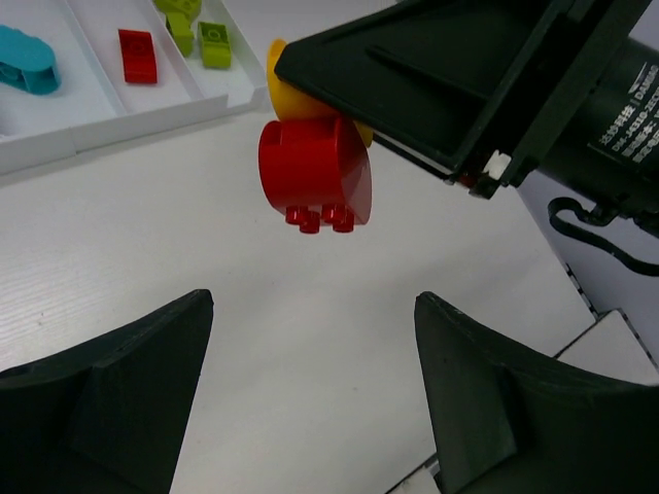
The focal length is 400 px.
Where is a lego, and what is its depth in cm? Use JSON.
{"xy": [28, 64], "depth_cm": 34.9}
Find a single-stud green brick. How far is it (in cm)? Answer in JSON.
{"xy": [213, 36], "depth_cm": 45.7}
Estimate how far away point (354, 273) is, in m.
0.437
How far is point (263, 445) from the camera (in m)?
0.343
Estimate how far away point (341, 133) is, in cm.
15.4
